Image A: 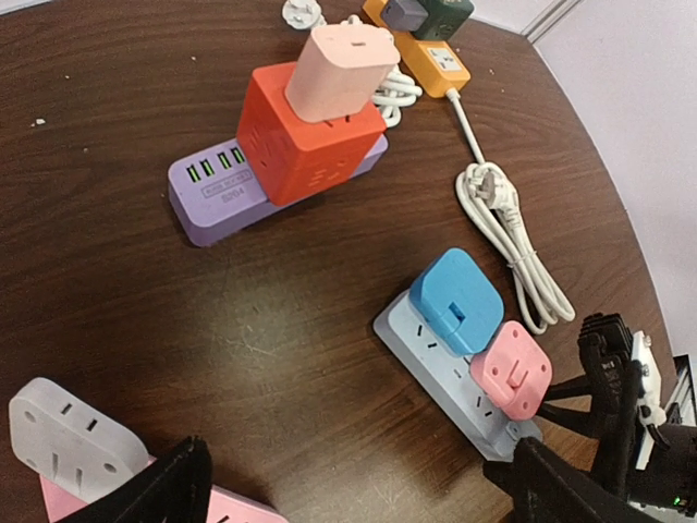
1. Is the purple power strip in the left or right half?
Left
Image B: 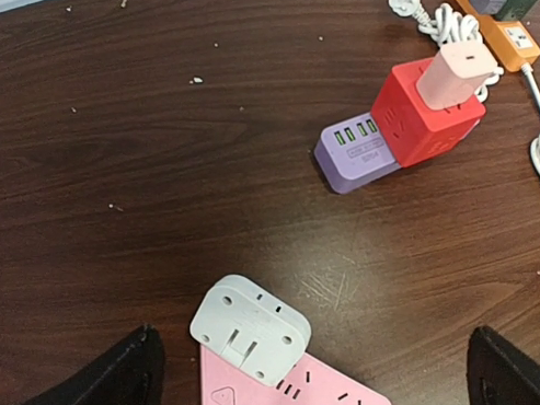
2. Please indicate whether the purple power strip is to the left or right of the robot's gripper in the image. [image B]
Right
